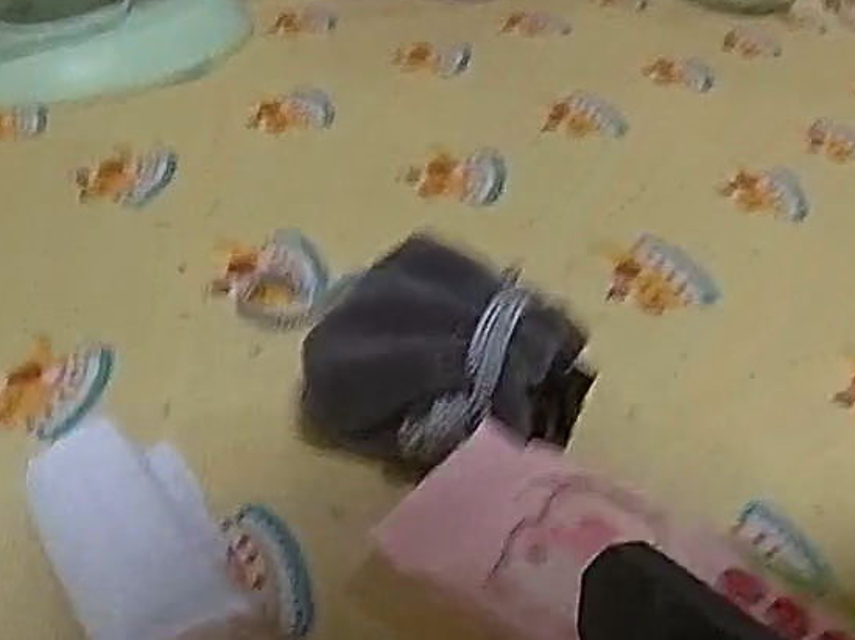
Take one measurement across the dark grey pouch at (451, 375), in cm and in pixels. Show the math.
True span ≈ 6.2 cm
Edge pixels: (319, 315), (571, 431)
Span in pixels = sqrt((571 - 319)^2 + (431 - 315)^2) = 277 px
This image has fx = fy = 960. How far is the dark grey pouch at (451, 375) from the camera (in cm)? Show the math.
Distance from the camera = focal length * true span / span in pixels = 960 * 6.2 / 277 = 21.5 cm
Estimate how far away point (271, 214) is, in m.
0.308
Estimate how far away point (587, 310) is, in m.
0.263
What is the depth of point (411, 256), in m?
0.222
